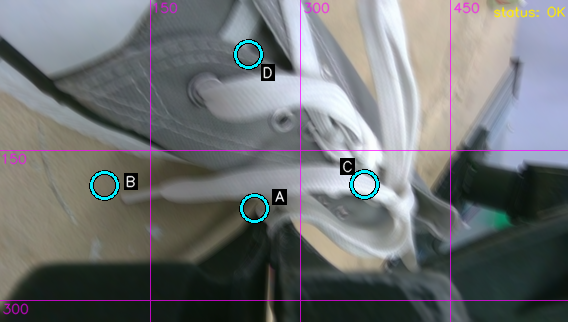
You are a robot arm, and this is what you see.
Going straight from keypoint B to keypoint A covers 3 inches.
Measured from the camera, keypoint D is 3 inches away.
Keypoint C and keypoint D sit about 2 inches from each other.
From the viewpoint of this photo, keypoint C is 4 inches away.
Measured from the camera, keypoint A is 6 inches away.
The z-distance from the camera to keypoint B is 4 inches.
